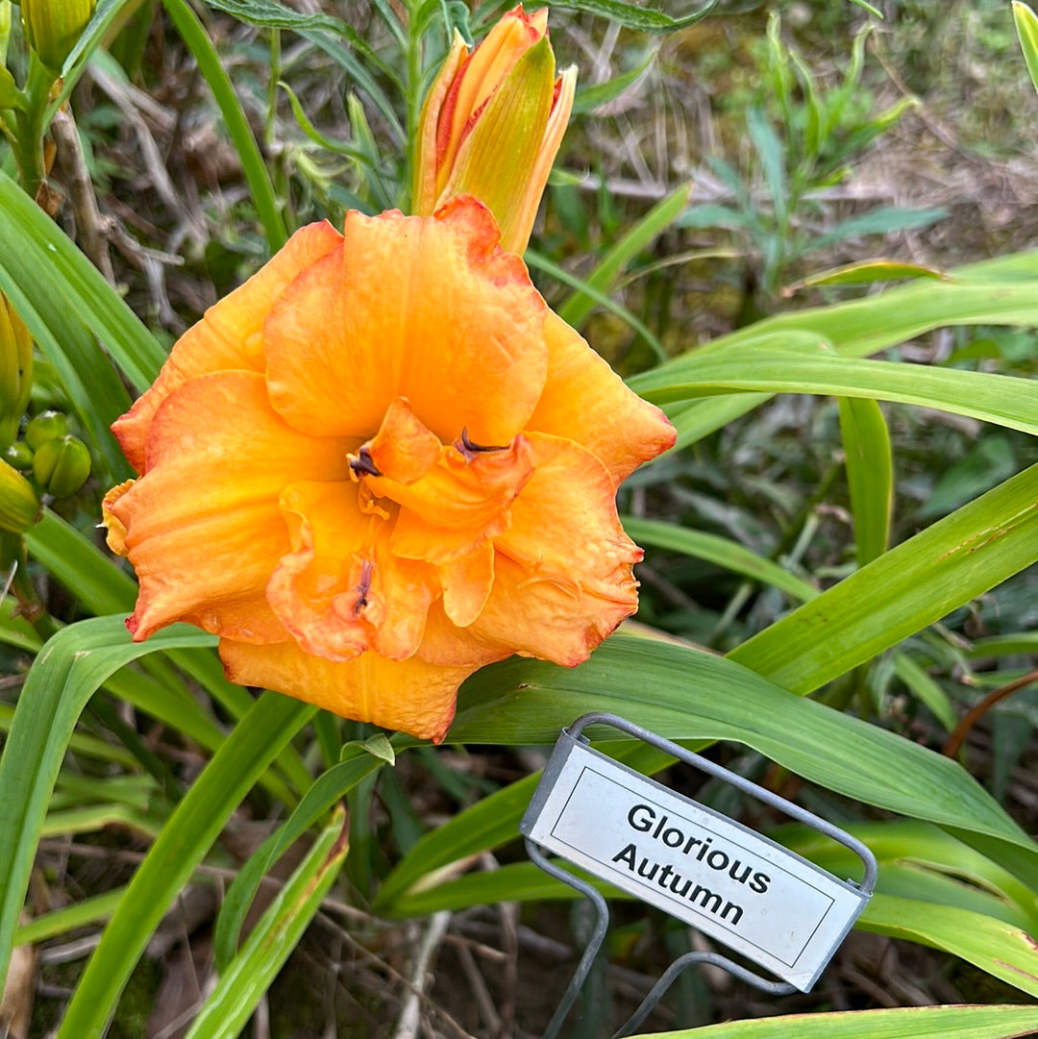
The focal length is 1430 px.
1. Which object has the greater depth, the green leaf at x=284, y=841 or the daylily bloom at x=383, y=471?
The green leaf.
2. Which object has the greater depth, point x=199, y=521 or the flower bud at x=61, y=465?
The flower bud at x=61, y=465.
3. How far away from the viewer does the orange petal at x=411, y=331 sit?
Around 33.2 centimetres.
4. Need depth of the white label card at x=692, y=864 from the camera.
Around 36.3 centimetres.
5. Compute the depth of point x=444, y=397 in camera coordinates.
Around 34.3 centimetres.
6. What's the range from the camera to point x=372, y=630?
Around 32.1 centimetres.
